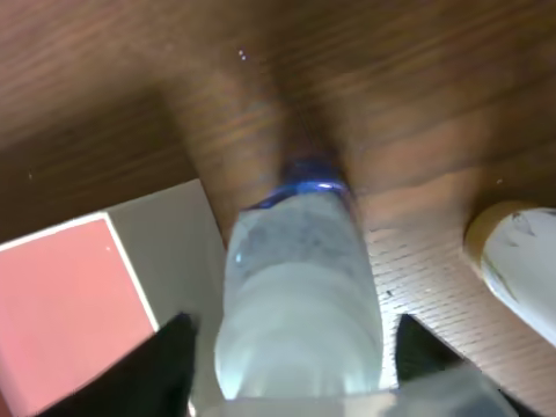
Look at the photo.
Query: Depth-wise, point (467, 231) or point (12, 383): which comes first?
Result: Point (467, 231).
Query: Please report the distance between the lens and point (74, 255). (Unit: inches)
Result: 9.2 inches.
Query: Not the pixel distance, the real one: how far is point (74, 255) from point (0, 242)? (Unit: inches)
Result: 2.0 inches.
Query: How far is point (110, 258) from where the picture was taken? (Unit: inches)
Result: 9.0 inches.
